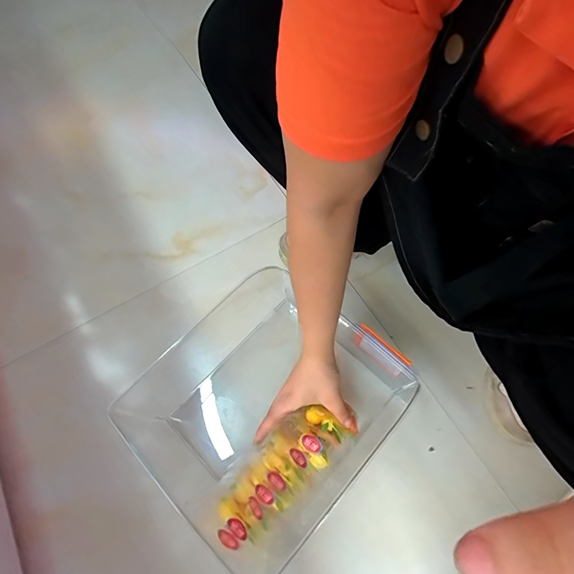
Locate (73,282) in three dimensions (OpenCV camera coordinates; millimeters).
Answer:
(-423, -10, 710)

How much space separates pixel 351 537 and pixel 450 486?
0.147 m

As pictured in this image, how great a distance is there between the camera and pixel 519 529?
0.298 ft

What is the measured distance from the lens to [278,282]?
1.949ft

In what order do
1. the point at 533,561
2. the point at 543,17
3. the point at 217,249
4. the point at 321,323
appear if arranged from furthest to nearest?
the point at 217,249 > the point at 321,323 > the point at 543,17 > the point at 533,561

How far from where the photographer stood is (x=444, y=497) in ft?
1.522

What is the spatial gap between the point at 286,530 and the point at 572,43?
1.714ft

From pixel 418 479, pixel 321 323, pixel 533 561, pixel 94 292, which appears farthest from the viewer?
pixel 94 292

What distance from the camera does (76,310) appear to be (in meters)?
0.727

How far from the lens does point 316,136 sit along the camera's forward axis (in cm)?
25.3

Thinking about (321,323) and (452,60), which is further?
(321,323)

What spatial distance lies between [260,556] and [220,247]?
46.1 cm

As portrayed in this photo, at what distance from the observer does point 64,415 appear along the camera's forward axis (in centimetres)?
54.4

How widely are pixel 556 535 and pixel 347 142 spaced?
0.763ft

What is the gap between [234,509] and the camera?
395 millimetres

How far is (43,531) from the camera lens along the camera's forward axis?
48.6 cm

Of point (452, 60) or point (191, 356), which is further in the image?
point (191, 356)

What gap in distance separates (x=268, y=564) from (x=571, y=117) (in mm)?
518

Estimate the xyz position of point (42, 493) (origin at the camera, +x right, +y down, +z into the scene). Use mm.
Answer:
(-347, 293, 507)

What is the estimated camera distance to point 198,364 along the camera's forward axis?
558mm

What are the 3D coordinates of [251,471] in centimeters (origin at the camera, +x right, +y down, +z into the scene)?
(-4.3, 22.4, 43.2)

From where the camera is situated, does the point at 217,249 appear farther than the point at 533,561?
Yes

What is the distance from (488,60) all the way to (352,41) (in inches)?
2.92
